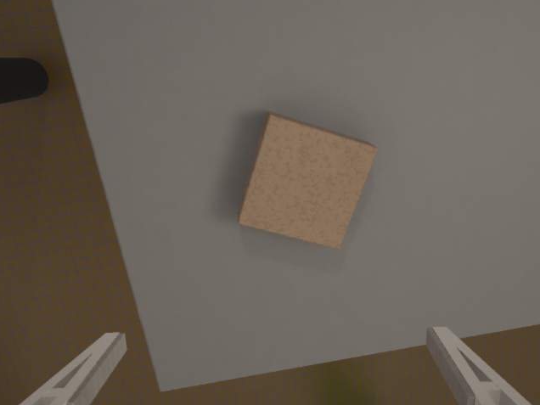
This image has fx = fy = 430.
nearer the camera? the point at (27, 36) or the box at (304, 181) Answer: The box at (304, 181) is closer.
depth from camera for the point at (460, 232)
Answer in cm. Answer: Its depth is about 35.9cm.
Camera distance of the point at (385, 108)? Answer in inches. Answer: Around 12.6in.
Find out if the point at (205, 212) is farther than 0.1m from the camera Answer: Yes
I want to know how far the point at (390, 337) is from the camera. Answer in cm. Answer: 38.9cm from the camera.
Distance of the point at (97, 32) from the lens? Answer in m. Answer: Roughly 0.292m.
